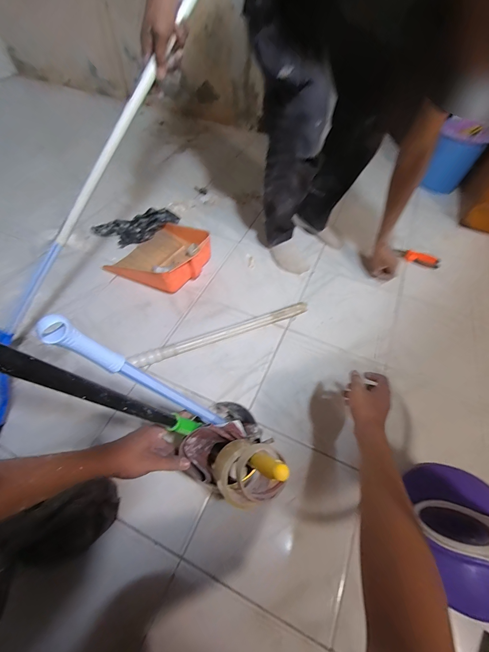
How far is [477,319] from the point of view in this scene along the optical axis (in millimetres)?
957

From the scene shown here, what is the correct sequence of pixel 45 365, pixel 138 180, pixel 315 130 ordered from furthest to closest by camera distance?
pixel 138 180
pixel 315 130
pixel 45 365

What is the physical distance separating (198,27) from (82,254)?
1238mm

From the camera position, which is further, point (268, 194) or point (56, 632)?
point (268, 194)

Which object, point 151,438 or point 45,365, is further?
point 151,438

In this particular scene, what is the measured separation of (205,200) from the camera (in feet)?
4.05

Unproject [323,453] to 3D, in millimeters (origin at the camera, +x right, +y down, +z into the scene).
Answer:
(185, 298, 662)

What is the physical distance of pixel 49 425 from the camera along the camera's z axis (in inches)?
27.66

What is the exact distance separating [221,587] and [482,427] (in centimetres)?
72.5

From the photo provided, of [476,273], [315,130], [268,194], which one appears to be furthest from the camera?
[476,273]

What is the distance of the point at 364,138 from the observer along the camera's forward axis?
2.609 feet

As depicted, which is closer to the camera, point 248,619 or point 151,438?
point 151,438

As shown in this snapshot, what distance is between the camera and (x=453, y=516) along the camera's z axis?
54.2cm

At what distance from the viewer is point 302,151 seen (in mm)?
684

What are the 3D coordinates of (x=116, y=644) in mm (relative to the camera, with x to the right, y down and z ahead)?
(-221, 548, 488)

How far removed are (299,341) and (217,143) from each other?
1336 millimetres

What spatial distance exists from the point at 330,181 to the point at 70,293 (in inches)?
36.17

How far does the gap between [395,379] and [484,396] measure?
10.04 inches

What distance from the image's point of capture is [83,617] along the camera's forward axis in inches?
19.73

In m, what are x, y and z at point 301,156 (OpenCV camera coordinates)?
(0.137, -0.410, 0.684)

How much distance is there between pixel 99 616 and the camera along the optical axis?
19.83 inches

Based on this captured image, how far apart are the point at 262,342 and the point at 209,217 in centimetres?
65.0

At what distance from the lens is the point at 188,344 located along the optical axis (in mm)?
812
